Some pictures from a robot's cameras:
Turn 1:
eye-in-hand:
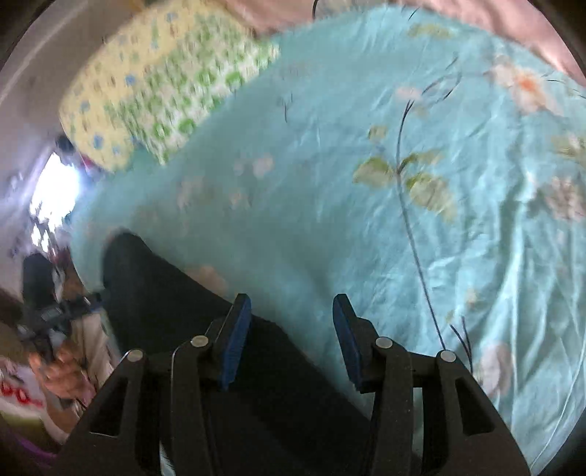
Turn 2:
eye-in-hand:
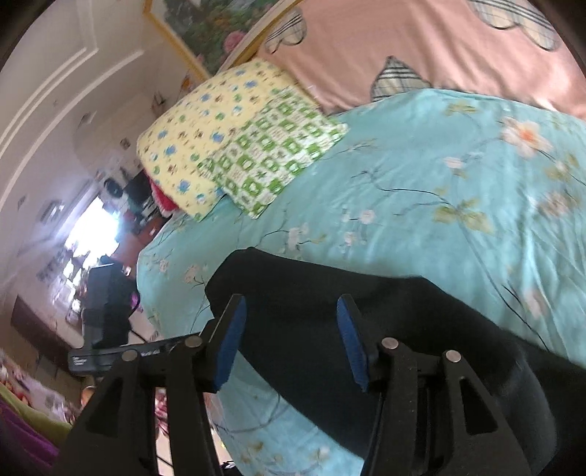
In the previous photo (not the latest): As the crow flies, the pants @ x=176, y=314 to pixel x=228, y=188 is 13.3cm.
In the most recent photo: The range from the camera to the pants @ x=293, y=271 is 28.3cm.
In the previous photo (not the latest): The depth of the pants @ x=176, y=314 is 15.0cm.
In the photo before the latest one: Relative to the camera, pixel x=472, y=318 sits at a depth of 8.0cm.
